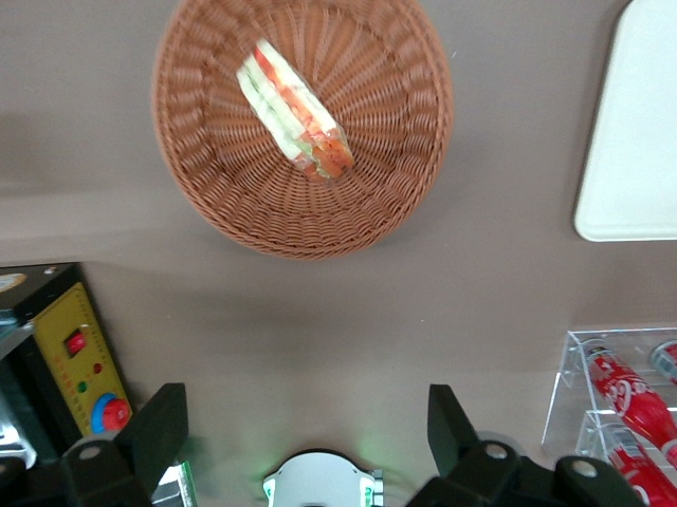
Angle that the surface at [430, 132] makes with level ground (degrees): 59
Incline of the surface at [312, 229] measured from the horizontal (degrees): 58
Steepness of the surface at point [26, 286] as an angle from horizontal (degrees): 90
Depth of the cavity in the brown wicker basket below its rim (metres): 0.043
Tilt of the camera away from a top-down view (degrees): 24
